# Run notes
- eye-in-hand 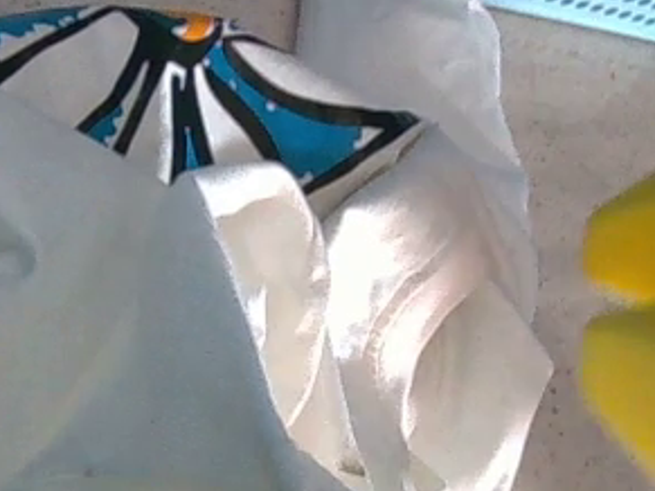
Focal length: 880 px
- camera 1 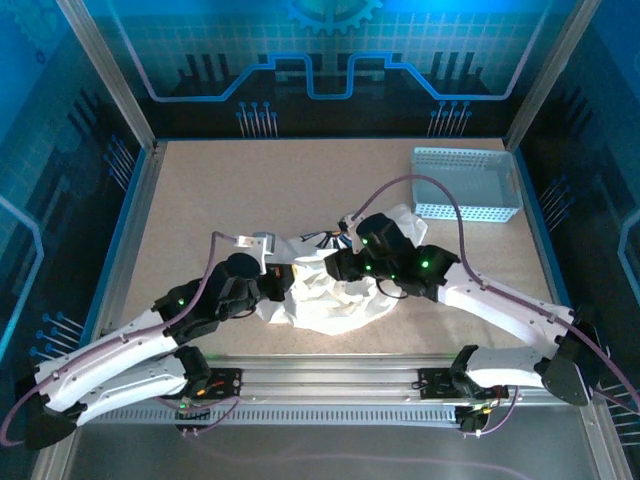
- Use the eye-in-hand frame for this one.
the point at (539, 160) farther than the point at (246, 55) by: 21.2 cm
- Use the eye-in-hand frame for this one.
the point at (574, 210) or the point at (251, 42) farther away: the point at (574, 210)
